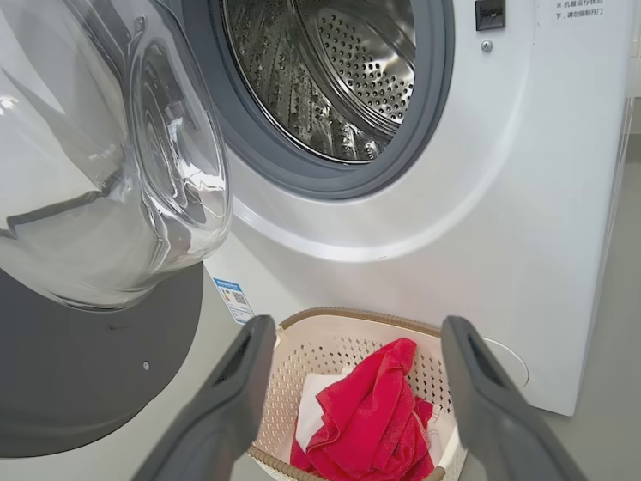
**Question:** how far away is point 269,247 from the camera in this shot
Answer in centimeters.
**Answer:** ~65.1 centimeters

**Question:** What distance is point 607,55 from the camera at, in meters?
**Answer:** ~0.309 meters

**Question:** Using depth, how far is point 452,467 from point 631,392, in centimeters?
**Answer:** ~33.0 centimeters

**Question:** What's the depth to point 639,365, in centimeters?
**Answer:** ~57.1 centimeters

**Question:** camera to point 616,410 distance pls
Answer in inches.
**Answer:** ~20.5 inches

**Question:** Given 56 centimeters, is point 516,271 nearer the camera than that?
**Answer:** yep

